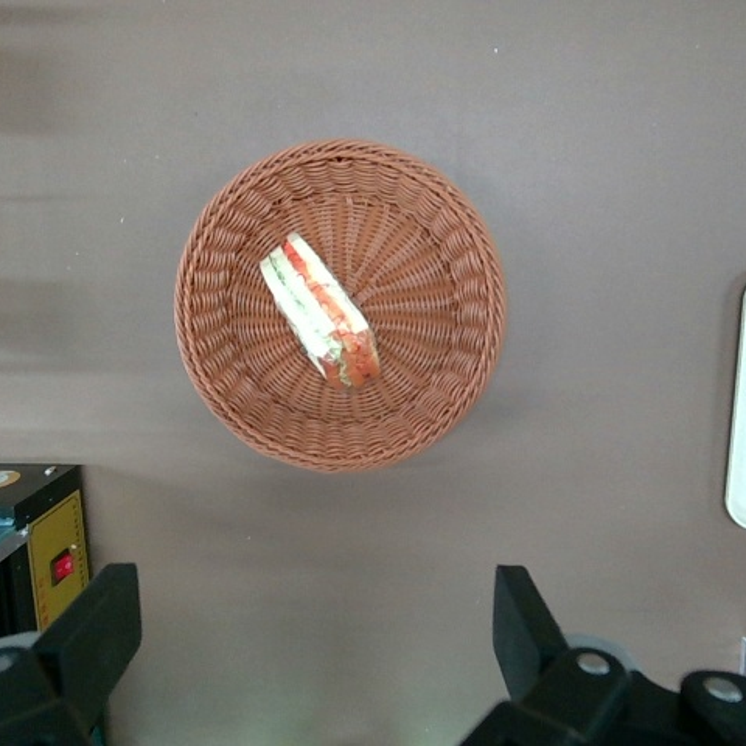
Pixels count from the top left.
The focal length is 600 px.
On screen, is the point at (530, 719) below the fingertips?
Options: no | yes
yes

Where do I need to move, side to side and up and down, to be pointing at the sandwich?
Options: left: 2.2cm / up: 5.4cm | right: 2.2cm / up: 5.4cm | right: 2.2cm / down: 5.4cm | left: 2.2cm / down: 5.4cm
left: 2.2cm / up: 5.4cm

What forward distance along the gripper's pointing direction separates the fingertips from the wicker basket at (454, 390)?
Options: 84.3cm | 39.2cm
39.2cm

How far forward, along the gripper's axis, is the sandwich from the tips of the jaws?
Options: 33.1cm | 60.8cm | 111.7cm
33.1cm

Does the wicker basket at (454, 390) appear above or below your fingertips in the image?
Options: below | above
above

